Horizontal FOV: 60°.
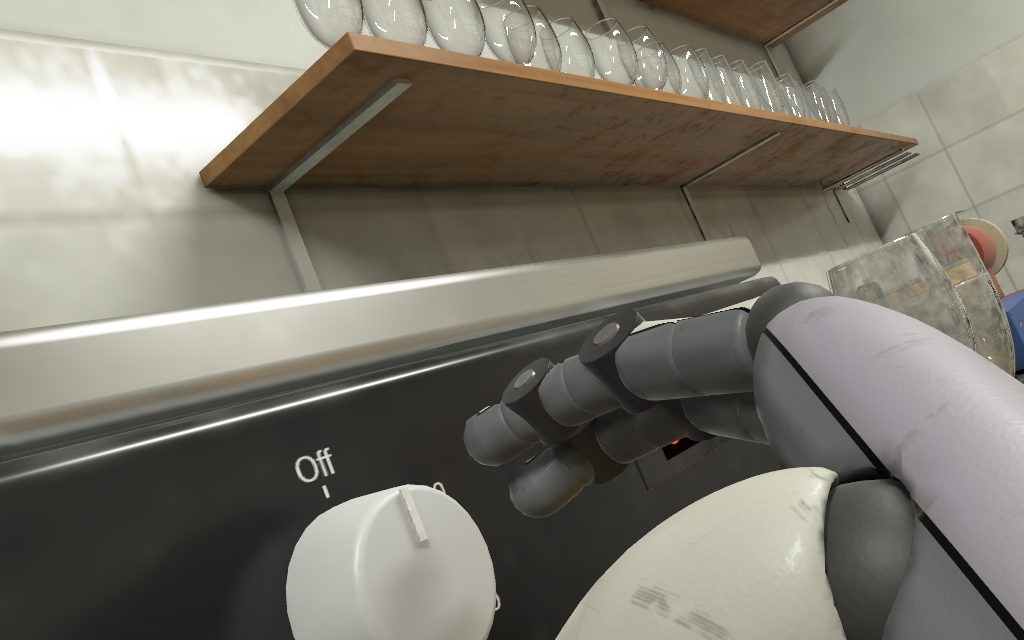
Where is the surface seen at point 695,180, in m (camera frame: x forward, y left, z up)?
(1.846, -0.384, 0.292)

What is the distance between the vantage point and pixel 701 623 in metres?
0.08

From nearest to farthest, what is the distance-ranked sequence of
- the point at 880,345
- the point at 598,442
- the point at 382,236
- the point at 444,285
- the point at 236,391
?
the point at 880,345 < the point at 598,442 < the point at 236,391 < the point at 444,285 < the point at 382,236

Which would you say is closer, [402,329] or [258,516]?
[258,516]

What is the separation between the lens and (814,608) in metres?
0.07

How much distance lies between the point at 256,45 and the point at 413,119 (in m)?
0.26

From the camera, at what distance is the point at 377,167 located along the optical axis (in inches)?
42.09

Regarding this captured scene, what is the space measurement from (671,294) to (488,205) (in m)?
0.95

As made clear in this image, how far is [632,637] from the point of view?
80mm

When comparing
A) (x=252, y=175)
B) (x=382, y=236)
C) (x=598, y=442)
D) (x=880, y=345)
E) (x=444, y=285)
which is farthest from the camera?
(x=382, y=236)

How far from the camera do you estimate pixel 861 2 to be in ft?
9.44

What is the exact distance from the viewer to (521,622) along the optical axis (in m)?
0.22

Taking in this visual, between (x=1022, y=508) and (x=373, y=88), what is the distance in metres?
0.85

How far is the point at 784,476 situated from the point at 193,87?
39.64 inches

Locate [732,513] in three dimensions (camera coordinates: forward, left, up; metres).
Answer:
(0.080, -0.020, -0.018)

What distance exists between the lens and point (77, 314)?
77.2cm

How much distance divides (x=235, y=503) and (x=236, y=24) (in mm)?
1024

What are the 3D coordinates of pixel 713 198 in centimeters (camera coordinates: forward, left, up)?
(197.9, -45.3, 27.3)

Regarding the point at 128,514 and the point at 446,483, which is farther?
the point at 446,483

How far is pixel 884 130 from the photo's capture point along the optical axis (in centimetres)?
287.9

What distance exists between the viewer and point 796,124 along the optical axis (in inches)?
68.94

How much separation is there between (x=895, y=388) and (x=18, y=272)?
0.81m

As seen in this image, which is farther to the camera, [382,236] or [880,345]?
[382,236]
